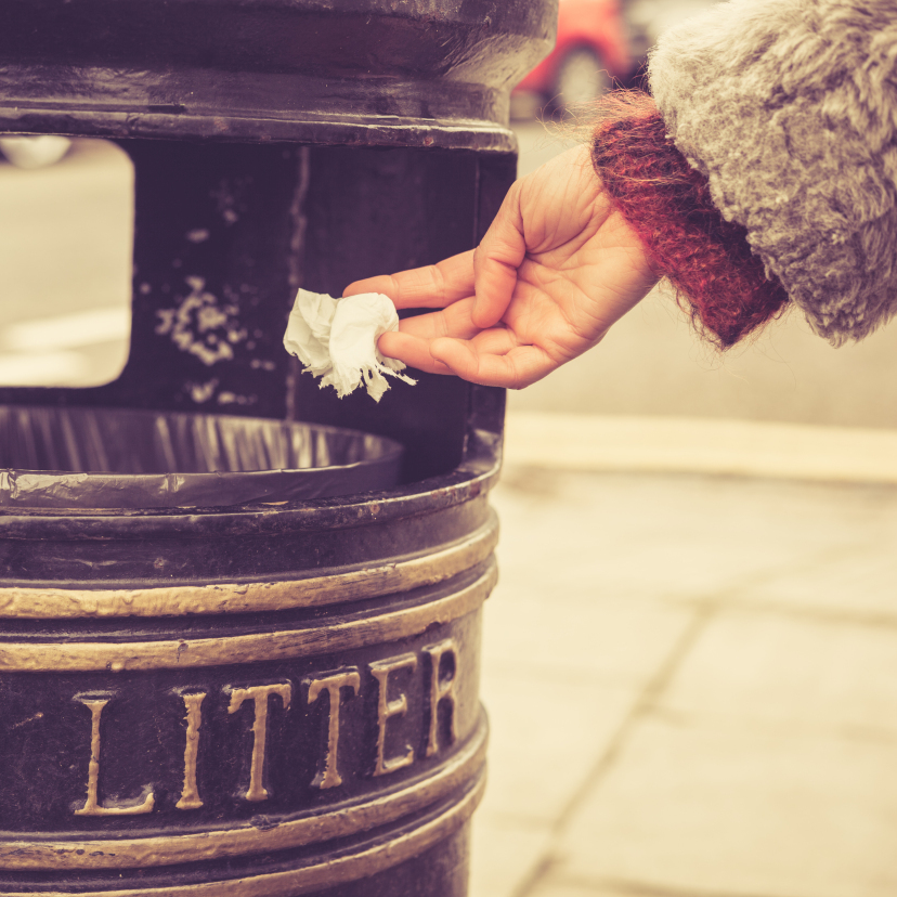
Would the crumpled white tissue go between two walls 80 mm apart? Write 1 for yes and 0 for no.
1

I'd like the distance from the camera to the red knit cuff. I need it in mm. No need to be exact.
~1134 mm

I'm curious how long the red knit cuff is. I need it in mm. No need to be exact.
~135 mm

